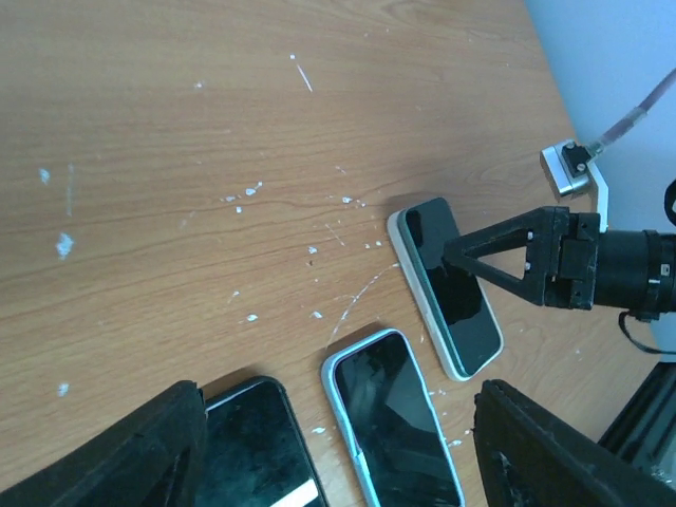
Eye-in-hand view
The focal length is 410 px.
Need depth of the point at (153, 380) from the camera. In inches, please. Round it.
9 in
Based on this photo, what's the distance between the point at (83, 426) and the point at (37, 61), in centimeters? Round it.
19 cm
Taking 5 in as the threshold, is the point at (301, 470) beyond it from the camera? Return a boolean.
True
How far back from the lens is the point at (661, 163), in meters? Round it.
0.59 m
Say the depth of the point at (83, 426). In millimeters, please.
197 mm
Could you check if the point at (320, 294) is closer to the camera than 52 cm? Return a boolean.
True
